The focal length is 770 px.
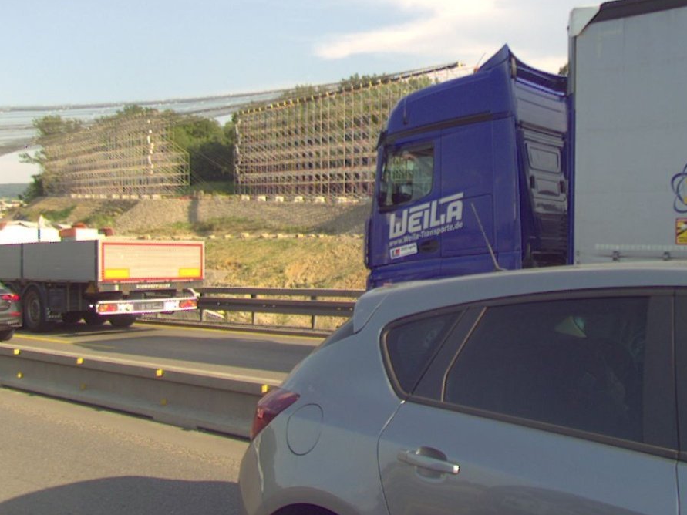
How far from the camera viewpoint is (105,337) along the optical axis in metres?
16.6

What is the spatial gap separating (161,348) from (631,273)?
40.7 ft

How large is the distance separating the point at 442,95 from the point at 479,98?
554 millimetres

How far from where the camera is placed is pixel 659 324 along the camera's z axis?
6.57ft

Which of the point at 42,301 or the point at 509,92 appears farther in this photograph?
the point at 42,301

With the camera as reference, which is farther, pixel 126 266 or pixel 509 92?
pixel 126 266

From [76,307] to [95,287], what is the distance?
799 millimetres

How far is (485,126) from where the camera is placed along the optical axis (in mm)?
8862

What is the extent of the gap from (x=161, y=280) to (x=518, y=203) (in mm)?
9877

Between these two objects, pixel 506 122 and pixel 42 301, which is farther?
pixel 42 301

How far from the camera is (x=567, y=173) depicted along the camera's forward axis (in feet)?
27.5

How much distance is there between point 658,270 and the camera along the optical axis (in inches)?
122

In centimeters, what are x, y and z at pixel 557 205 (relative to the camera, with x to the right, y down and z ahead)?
(273, -65, 969)

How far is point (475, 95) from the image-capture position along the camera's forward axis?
29.3 feet

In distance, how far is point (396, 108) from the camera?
9.98m

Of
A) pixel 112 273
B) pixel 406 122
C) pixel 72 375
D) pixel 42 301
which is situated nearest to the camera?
pixel 72 375

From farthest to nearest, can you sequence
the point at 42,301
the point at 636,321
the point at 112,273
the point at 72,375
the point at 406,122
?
1. the point at 42,301
2. the point at 112,273
3. the point at 406,122
4. the point at 72,375
5. the point at 636,321

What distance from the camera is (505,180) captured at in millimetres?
8631

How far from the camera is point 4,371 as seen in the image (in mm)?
9562

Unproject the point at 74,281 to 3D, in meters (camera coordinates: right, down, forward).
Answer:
(-5.50, 0.46, 16.01)

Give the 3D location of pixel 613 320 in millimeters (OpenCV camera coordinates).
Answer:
(730, 164, 2045)

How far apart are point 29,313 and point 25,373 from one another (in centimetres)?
577

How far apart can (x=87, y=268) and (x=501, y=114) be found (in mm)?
10046
